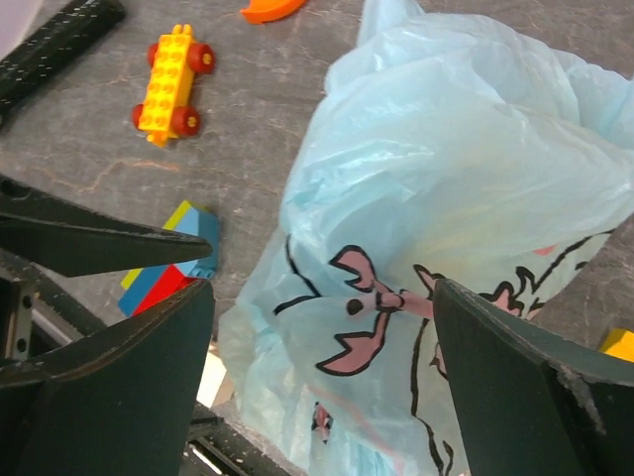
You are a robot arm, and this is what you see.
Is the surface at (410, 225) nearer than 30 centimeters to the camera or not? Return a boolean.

true

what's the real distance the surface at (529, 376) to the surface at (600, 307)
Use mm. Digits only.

268

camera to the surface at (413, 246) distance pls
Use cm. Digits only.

16.5

